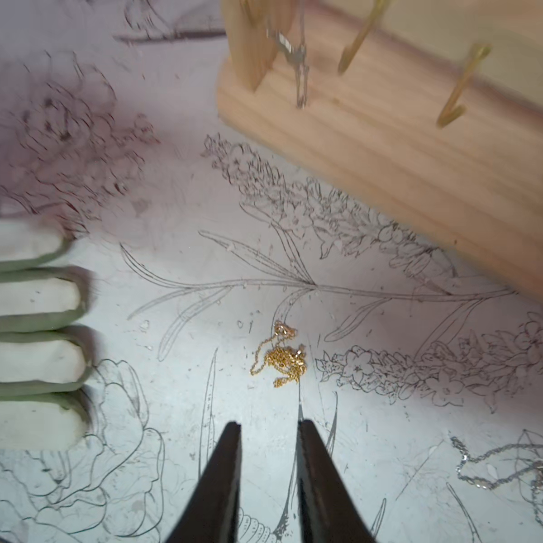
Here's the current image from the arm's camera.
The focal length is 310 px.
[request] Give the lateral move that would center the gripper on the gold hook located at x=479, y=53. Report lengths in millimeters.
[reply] 78 to the right
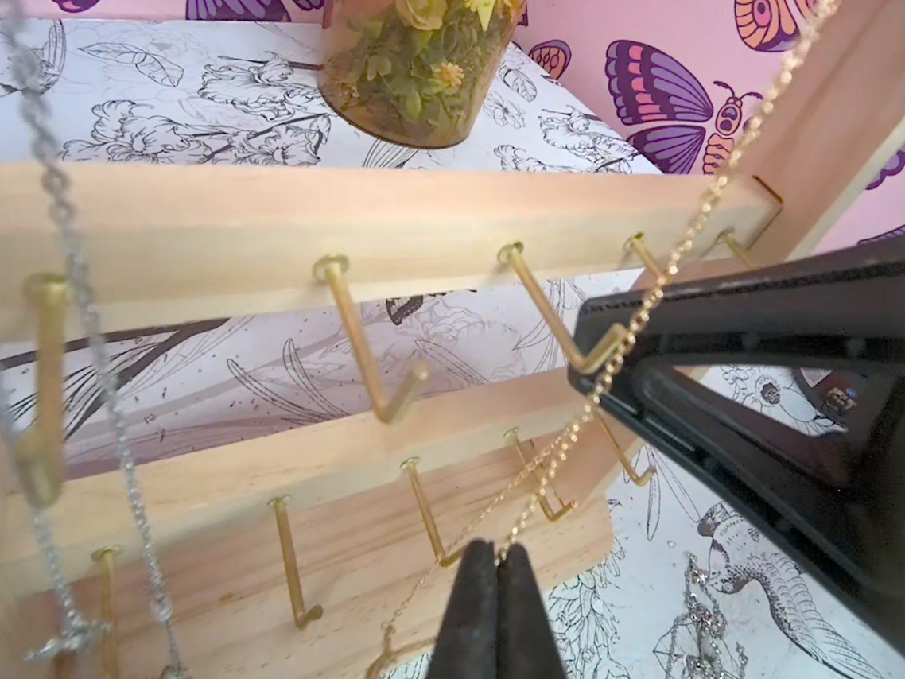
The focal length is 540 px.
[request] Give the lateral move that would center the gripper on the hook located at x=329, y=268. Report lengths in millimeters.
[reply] 32 to the left
